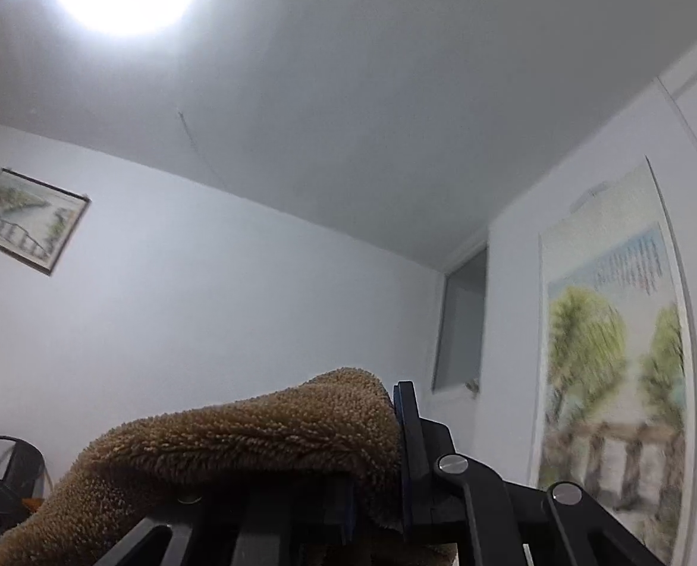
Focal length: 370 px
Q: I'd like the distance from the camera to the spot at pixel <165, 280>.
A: The spot at pixel <165, 280> appears at a camera distance of 222.3 cm.
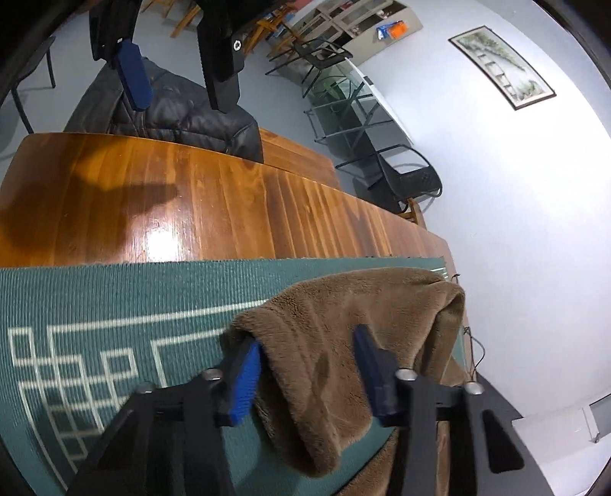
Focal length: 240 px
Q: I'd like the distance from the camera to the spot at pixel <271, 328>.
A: The spot at pixel <271, 328> appears at a camera distance of 11.2 cm.
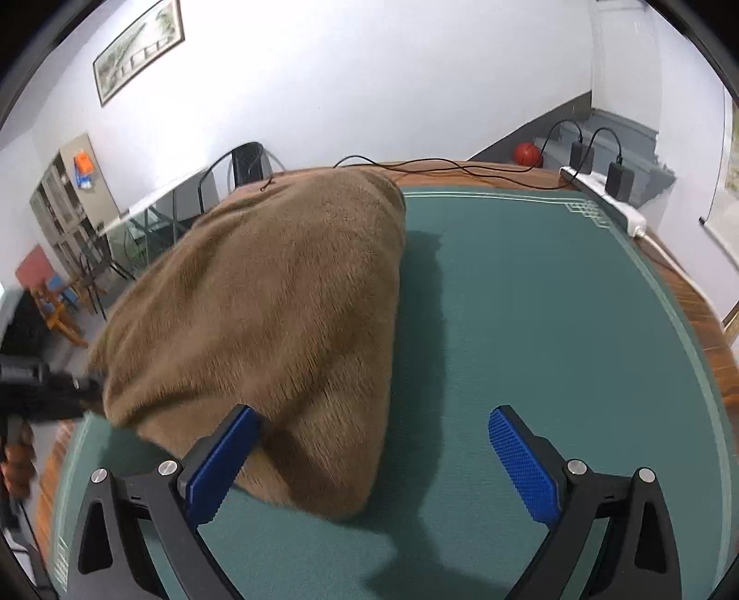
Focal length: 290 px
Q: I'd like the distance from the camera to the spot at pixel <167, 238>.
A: The spot at pixel <167, 238> appears at a camera distance of 206.9 cm.
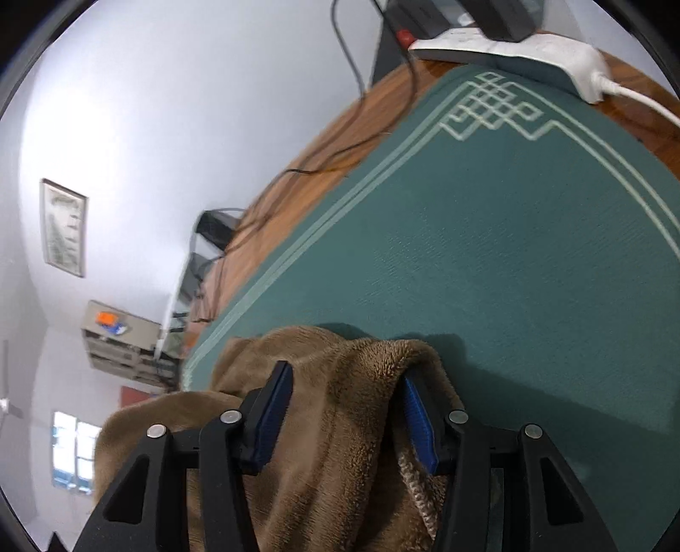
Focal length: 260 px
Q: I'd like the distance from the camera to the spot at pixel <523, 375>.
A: The spot at pixel <523, 375> appears at a camera distance of 7.9 cm.
